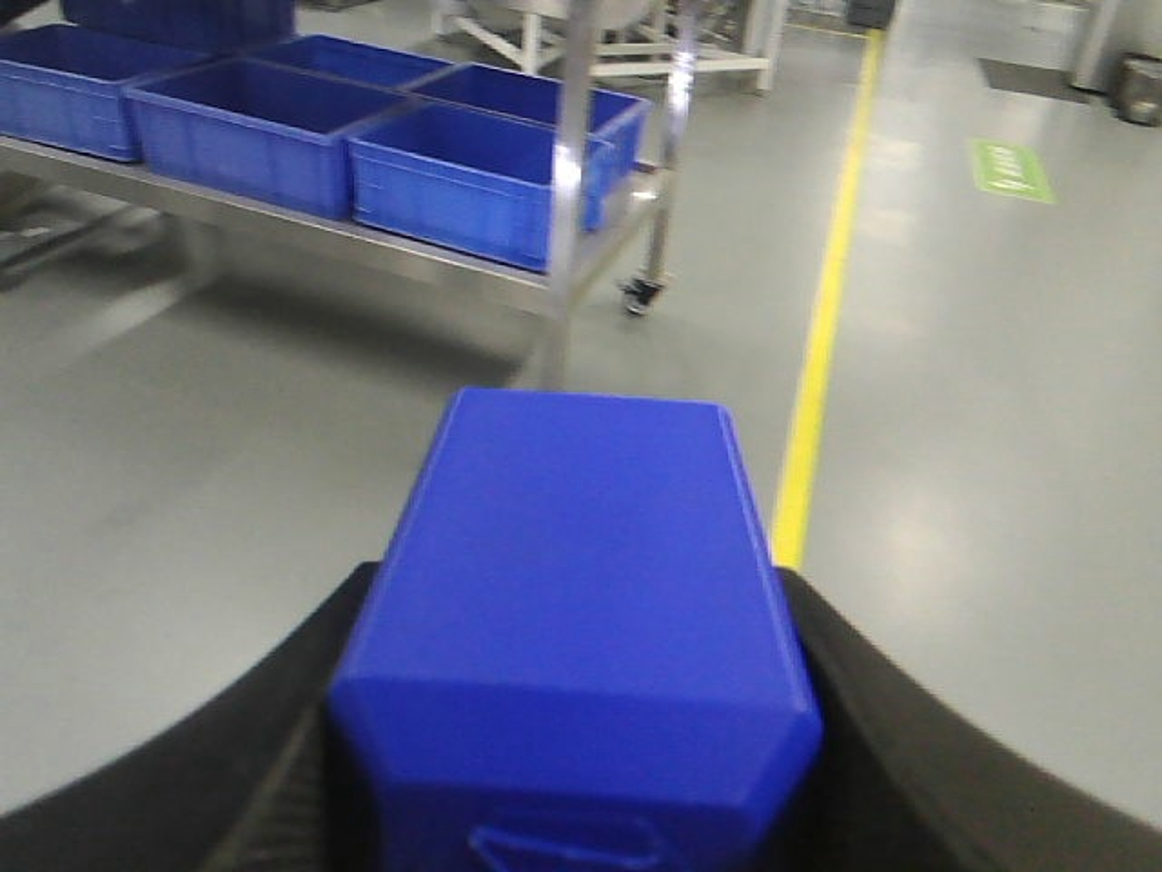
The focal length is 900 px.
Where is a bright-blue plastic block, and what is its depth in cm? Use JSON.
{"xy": [580, 580], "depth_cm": 10.1}
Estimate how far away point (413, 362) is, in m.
2.034
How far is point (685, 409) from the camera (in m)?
0.145
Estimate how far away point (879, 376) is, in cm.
218.8
